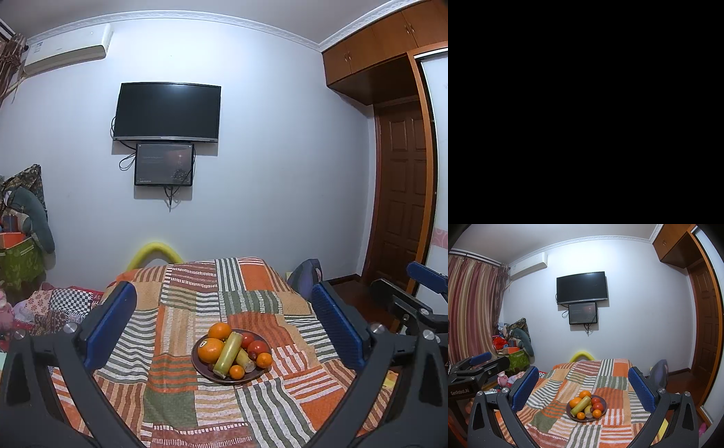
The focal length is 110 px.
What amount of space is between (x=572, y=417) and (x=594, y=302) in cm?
132.2

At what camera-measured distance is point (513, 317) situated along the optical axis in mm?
1736

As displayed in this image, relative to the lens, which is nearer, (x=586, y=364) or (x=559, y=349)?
(x=586, y=364)

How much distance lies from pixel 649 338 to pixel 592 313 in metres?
0.93

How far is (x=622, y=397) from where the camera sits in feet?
1.58

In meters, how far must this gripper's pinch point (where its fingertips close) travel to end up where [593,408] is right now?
0.36

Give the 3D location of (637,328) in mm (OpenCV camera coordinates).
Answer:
(789, -141, 1386)

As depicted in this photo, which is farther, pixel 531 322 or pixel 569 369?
pixel 531 322

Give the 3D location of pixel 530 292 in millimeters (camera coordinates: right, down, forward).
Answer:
(-937, -816, 1602)

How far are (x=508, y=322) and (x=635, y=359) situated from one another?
2421mm

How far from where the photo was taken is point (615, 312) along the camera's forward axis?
141.3cm

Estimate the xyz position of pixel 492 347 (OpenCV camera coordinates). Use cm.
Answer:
(-152.5, 16.4, 132.7)

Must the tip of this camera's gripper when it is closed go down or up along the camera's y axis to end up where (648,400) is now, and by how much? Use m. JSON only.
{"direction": "down", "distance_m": 0.018}

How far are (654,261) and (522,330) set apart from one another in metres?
2.57

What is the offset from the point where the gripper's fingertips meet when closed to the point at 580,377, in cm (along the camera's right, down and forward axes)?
(-1.6, 23.2, 56.9)

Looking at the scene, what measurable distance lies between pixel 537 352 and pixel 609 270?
1.79 m

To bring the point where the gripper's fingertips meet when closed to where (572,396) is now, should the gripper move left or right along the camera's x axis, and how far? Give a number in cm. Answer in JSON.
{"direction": "left", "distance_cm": 6.3}

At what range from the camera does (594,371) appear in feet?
2.49

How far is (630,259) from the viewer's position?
4.005 feet

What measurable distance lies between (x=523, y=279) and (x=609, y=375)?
212.6 centimetres

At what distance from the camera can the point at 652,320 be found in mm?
1322

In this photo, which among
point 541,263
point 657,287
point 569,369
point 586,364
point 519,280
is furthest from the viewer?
point 519,280

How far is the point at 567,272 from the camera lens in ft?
4.73

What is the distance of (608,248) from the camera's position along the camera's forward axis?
1249 mm

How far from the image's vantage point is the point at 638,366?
57.51 inches

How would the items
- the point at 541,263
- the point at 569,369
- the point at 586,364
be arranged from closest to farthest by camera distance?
the point at 569,369
the point at 586,364
the point at 541,263

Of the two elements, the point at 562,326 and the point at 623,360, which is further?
the point at 562,326
